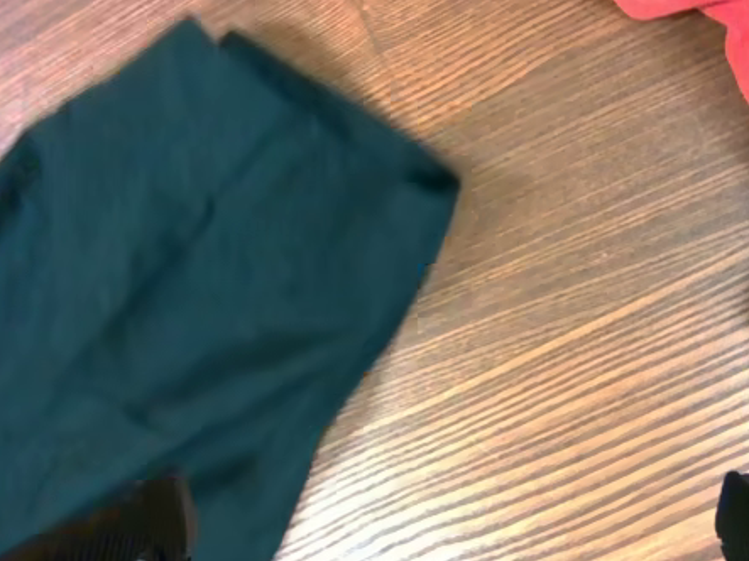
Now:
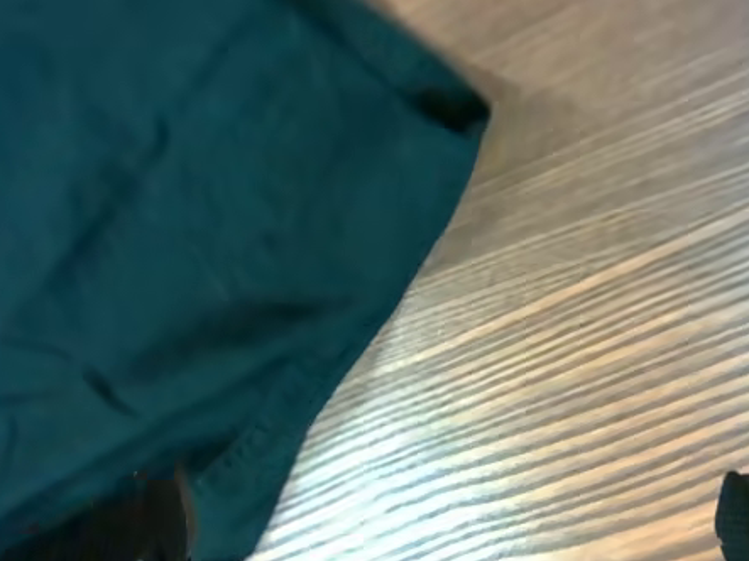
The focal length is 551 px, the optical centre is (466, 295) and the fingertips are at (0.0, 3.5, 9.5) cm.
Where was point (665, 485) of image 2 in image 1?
[617, 519]
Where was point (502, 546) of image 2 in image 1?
out of view
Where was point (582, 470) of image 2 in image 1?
[548, 507]
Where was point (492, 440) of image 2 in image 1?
[472, 482]
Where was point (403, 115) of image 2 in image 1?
[395, 187]
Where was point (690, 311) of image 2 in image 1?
[628, 369]
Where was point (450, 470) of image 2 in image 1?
[437, 510]
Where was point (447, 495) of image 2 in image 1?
[433, 534]
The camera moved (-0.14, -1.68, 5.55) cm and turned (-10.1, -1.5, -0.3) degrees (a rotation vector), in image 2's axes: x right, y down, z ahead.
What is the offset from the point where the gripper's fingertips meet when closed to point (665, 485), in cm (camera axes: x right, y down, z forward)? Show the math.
In image 1: (617, 519)
Lens distortion: small
With the camera's turn undone = (617, 519) rotated by (10.1, 1.5, 0.3) degrees = (623, 414)
Shift in y = 414 - 485 = -71 px
Pixels from centre = 414 - 295 = 119 px
Depth = (focal length * move down - pixels from centre * move ahead) / shift = (551 * (-1.68) - 119 * 5.55) / (-71) = (-925.68 - 660.45) / (-71) = -1586.13 / (-71) = 22.3 cm
Right of the camera = (x - centre x) * depth / focal length = (665 - 466) * 22.3 / 551 = 8.1 cm
Down from the camera = (y - centre y) * depth / focal length = (485 - 295) * 22.3 / 551 = 7.7 cm
From the fingertips = (right, down, depth) - fingertips = (8.1, 7.7, 22.3) - (0.0, 3.5, 9.5) = (8.1, 4.2, 12.8) cm
If I closed now, would that point be between the fingertips? no
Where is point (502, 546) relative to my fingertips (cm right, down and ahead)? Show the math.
In image 1: out of view, so can't triangulate
Depth ~ 24.3 cm
Right of the camera = (x - centre x) * depth / focal length = (502 - 466) * 24.3 / 551 = 1.6 cm
Down from the camera = (y - centre y) * depth / focal length = (546 - 295) * 24.3 / 551 = 11.1 cm
From the fingertips = (right, down, depth) - fingertips = (1.6, 11.1, 24.3) - (0.0, 3.5, 9.5) = (1.6, 7.6, 14.8) cm
If I closed now, would that point be between the fingertips? no
